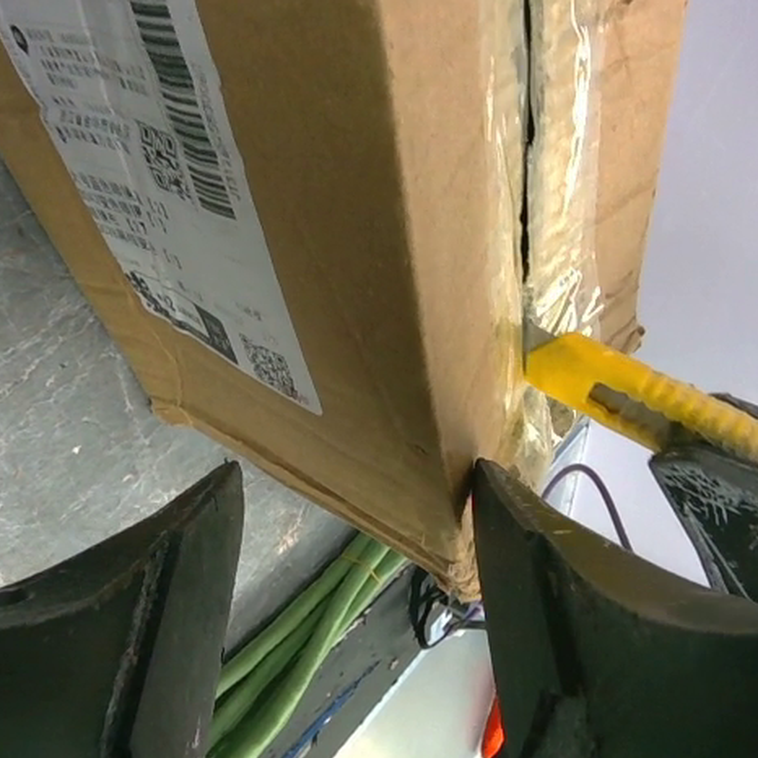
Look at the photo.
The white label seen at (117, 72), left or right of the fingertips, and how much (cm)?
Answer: About 3.9 centimeters left, I think.
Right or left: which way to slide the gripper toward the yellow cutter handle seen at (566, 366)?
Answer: Hmm, right.
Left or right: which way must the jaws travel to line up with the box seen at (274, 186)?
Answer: For the box seen at (274, 186), it's left.
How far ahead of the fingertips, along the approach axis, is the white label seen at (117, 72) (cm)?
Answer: 2.9 centimeters from the fingertips.
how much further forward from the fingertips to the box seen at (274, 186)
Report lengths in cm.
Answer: About 0.7 centimeters, forward only.
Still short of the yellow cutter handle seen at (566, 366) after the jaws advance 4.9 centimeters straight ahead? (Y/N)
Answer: N
